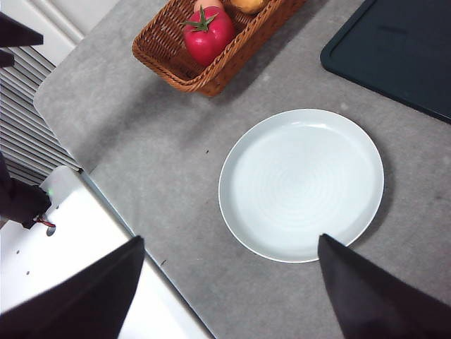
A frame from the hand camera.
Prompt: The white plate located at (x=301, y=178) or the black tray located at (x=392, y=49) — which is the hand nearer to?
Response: The white plate

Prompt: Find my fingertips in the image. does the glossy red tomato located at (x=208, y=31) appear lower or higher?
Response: Higher

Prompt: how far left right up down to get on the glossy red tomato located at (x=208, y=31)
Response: 3.1 centimeters to the left, 8.9 centimeters up

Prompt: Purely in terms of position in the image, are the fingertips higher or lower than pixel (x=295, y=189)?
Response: Lower

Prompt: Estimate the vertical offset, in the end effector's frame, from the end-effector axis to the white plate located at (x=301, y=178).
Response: 7.3 centimeters down

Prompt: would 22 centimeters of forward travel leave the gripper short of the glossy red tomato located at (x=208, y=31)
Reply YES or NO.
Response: YES

